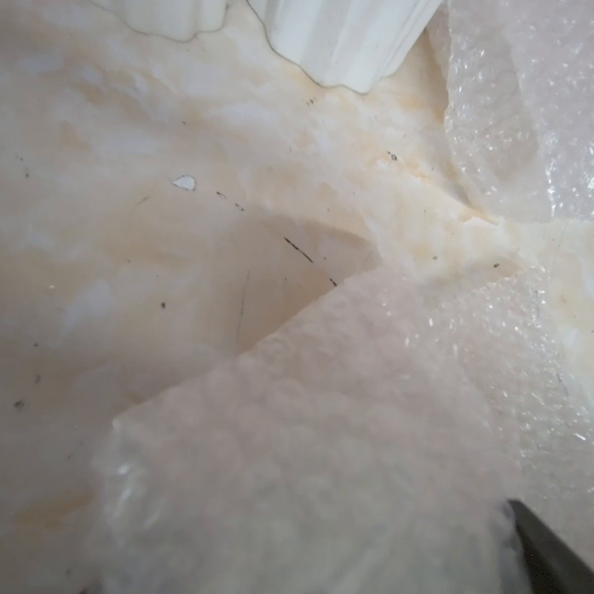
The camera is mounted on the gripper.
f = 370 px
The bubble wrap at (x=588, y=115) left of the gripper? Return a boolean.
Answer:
false
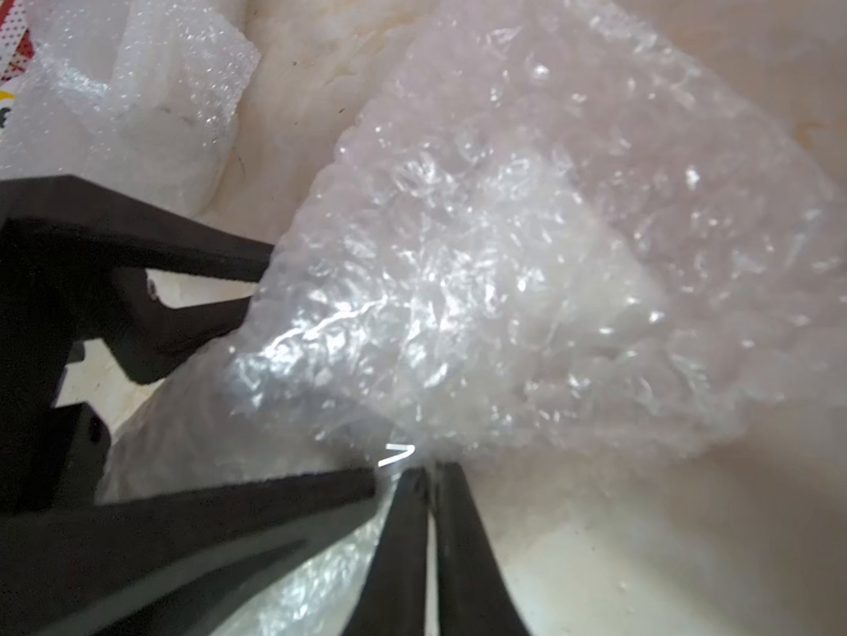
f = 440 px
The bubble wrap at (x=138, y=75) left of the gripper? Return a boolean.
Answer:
true
